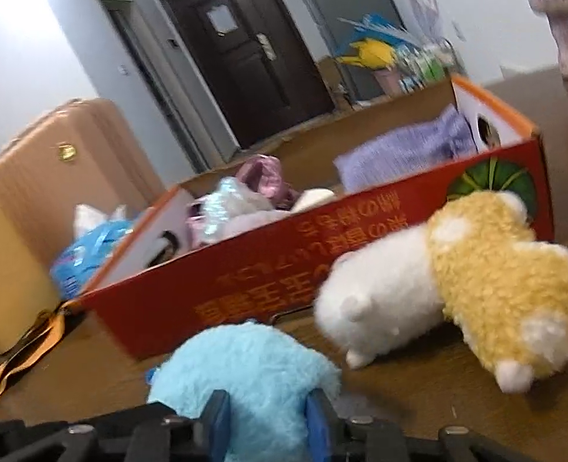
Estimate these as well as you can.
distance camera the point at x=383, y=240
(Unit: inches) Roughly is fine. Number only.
9
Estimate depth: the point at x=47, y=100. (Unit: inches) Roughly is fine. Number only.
103
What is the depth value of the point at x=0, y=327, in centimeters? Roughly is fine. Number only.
50
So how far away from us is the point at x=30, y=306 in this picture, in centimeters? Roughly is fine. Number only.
53
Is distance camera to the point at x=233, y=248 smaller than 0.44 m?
yes
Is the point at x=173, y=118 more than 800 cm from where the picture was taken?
no
